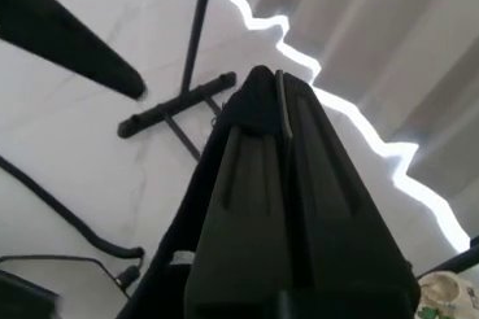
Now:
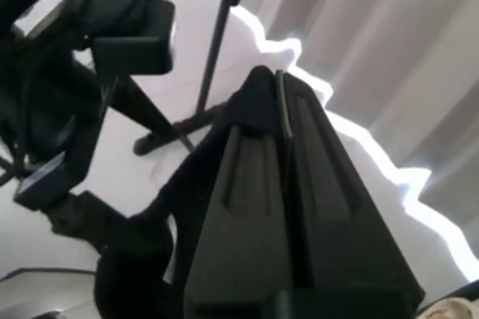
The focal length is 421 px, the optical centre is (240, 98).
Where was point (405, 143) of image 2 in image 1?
[393, 118]
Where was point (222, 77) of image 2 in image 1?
[207, 56]
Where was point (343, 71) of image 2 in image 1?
[331, 48]
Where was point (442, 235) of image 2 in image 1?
[430, 207]
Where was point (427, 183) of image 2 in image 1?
[415, 157]
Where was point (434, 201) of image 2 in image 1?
[422, 175]
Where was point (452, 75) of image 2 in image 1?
[439, 48]
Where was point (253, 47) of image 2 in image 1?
[239, 24]
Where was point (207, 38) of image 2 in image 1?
[190, 16]
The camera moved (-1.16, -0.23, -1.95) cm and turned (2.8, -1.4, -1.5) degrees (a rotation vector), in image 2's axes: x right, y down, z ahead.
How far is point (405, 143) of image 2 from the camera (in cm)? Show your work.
In image 1: (393, 118)
Lens distortion: small
Without the rotation = (393, 118) rotated by (-2.8, 1.4, 1.5) degrees = (405, 143)
Shift in x = 405 - 405 = 0 px, too small to triangulate
Depth by eye ~ 117.8 cm
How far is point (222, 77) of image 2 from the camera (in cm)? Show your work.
In image 1: (207, 56)
Lens distortion: small
Without the rotation = (207, 56) rotated by (-2.8, 1.4, 1.5) degrees = (218, 76)
Shift in x = 218 - 222 = -4 px, too small to triangulate
Depth by eye ~ 137.5 cm
